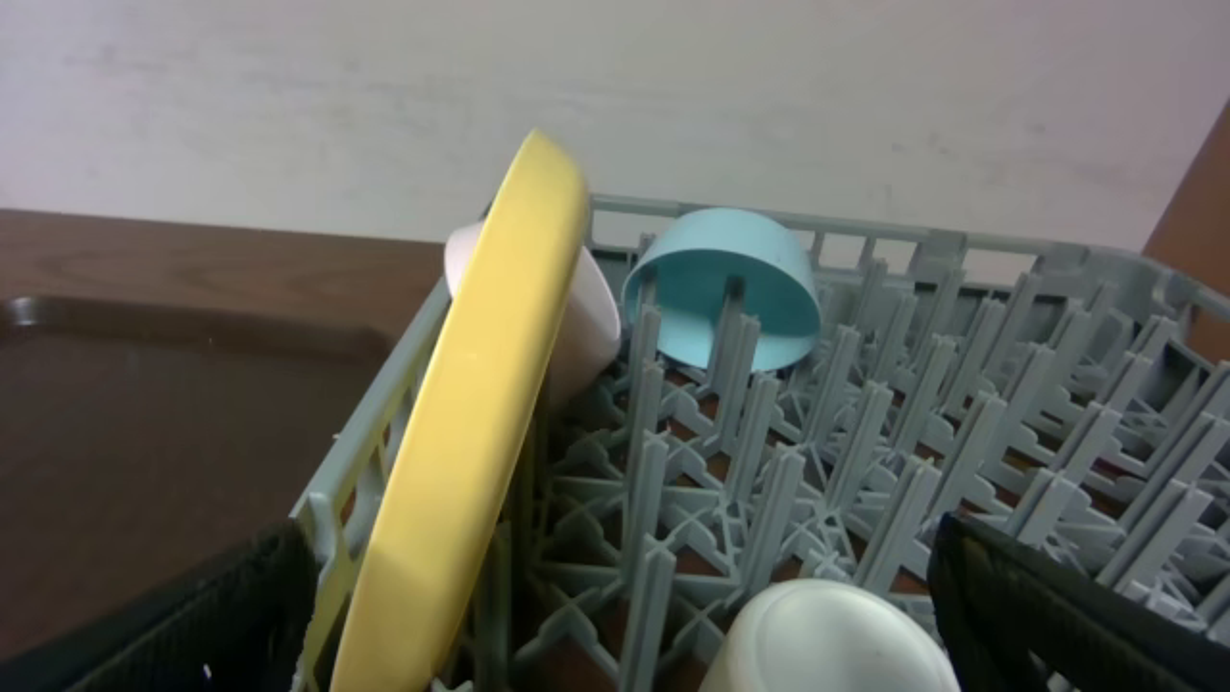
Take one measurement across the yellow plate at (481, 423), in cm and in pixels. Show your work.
Real size ≈ 2.2 cm
Opposite edges: (416, 405), (523, 441)
Size in the image = √((523 − 416)² + (441 − 405)²) = 113 px
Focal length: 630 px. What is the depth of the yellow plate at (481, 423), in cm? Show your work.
Distance = focal length × real size ÷ size in the image = 630 × 2.2 ÷ 113 = 12.3 cm
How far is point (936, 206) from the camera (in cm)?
59.9
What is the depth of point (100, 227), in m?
0.571
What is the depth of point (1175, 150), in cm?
57.4
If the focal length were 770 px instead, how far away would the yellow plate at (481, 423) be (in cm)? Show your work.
Distance = focal length × real size ÷ size in the image = 770 × 2.2 ÷ 113 = 15.0 cm
